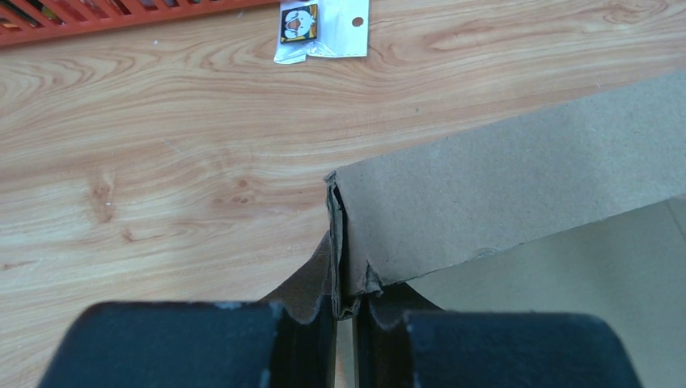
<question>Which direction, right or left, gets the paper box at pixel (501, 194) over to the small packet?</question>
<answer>left</answer>
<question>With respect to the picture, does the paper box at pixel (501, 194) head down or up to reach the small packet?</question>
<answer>up</answer>
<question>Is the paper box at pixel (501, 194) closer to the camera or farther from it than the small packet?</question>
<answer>closer</answer>
